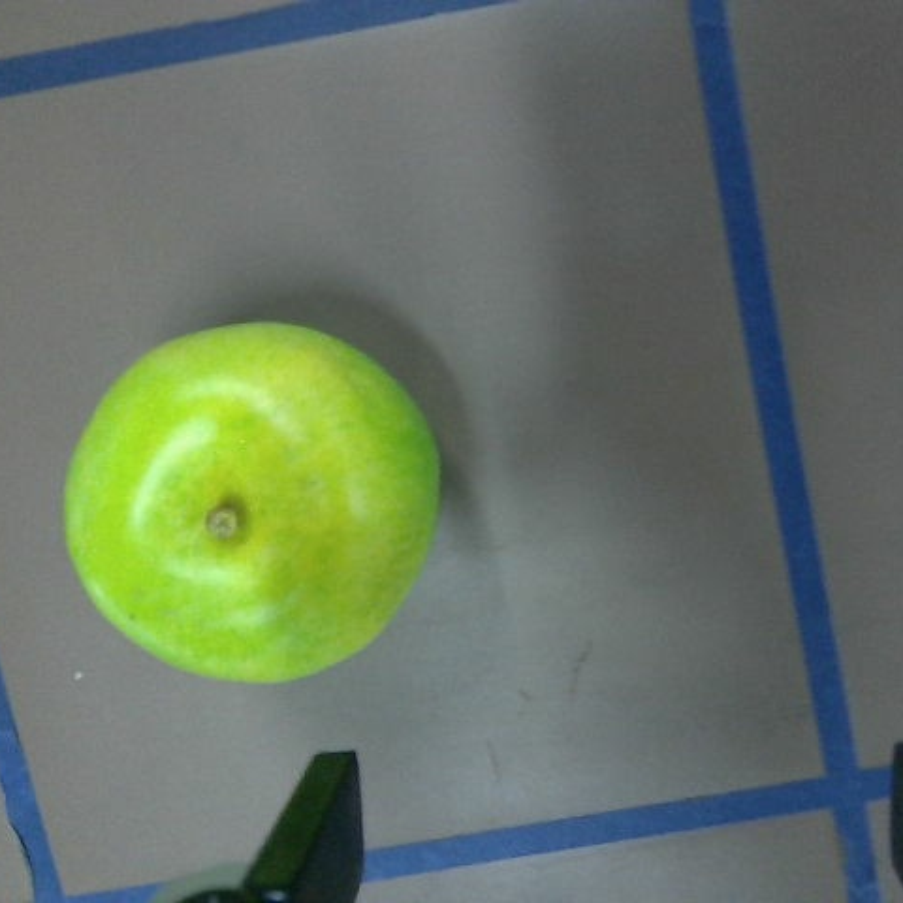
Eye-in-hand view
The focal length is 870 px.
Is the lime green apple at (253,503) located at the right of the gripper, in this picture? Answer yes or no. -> No
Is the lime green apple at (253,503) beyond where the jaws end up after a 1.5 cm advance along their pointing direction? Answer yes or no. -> Yes
